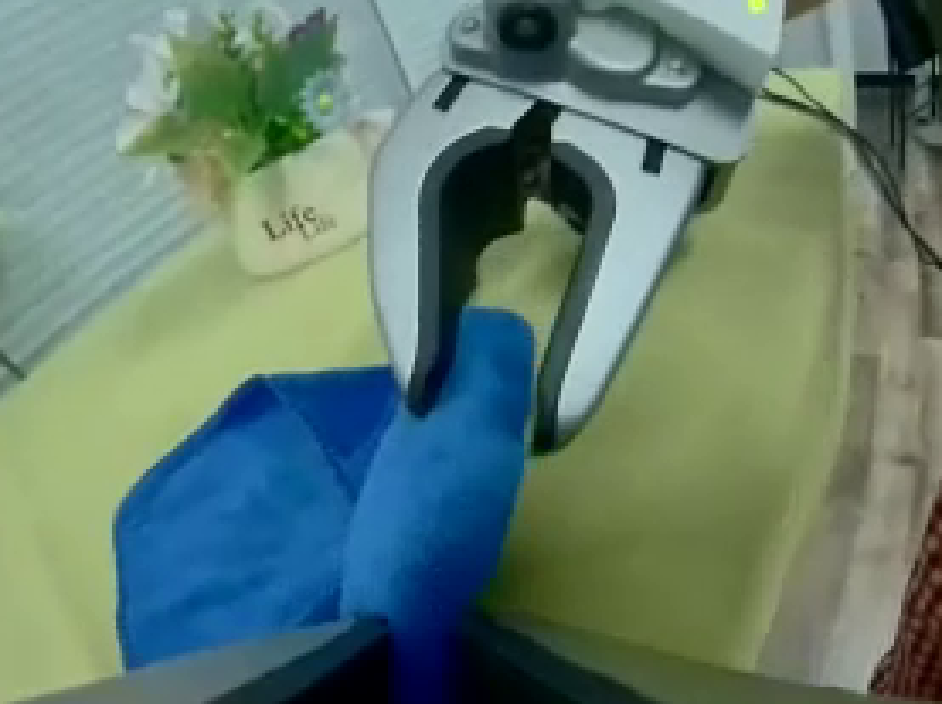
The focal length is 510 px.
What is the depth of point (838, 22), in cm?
124.9
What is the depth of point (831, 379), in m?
0.148
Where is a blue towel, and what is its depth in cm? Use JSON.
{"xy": [324, 501], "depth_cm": 17.6}
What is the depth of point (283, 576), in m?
0.158
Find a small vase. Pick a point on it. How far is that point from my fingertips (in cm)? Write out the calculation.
Where the fingertips would meet: at (439, 597), depth ~ 11.0 cm
Small vase: at (294, 212), depth ~ 35.2 cm
Ahead = object depth - fingertip depth = 35.2 - 11.0 = 24.2 cm
Right of the fingertips ~ -8.6 cm
Down from the fingertips ~ -15.9 cm
Total distance = sqrt(ahead**2 + right**2 + down**2) = sqrt(24.2**2 + (-8.6)**2 + (-15.9)**2) = 30.2 cm
